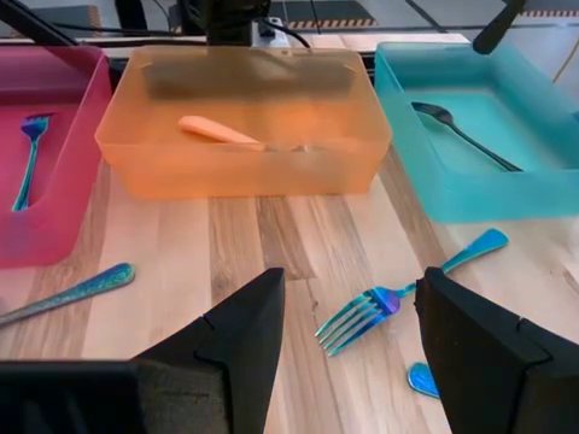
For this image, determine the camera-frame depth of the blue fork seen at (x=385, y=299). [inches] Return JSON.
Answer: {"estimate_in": 11.1}
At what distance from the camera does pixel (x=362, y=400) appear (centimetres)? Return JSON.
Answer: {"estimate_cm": 25.2}
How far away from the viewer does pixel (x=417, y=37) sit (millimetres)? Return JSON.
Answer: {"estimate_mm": 669}
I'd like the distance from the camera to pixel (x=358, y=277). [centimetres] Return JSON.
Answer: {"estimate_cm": 31.9}
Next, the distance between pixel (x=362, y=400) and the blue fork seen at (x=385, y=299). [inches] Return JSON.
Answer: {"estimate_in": 2.8}
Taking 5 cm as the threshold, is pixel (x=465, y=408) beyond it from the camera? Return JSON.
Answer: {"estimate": true}
